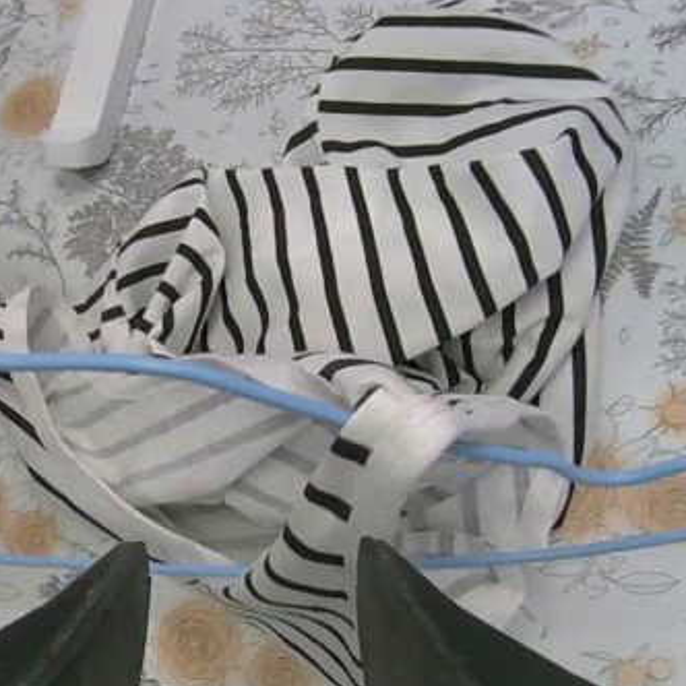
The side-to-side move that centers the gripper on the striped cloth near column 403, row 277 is 57 mm to the right.
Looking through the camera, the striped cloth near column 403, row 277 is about 315 mm away.
